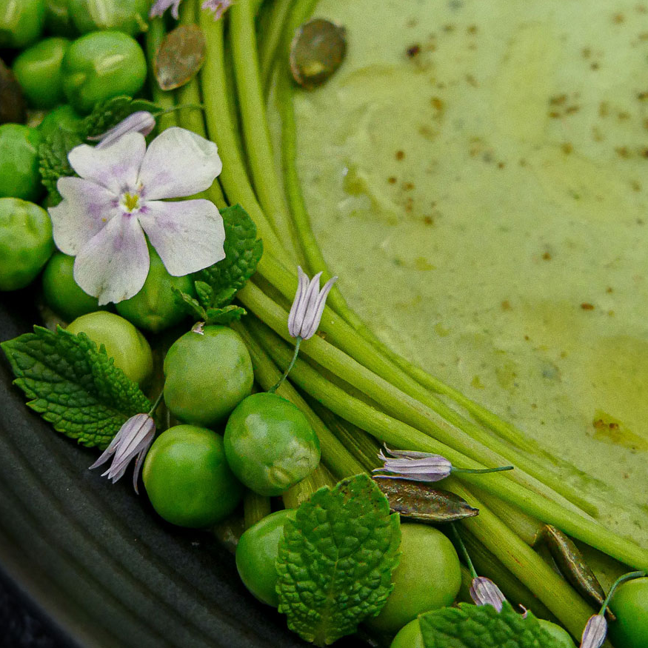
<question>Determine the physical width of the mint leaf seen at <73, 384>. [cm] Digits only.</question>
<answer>1.0</answer>
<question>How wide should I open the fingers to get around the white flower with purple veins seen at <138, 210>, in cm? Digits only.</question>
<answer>1.9</answer>
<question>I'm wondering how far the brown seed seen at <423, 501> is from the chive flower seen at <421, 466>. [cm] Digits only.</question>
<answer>0.4</answer>
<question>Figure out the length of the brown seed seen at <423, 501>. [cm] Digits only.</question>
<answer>1.1</answer>
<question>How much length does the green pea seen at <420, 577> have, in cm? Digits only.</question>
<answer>1.1</answer>
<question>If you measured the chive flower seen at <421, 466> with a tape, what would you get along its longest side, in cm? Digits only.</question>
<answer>1.4</answer>
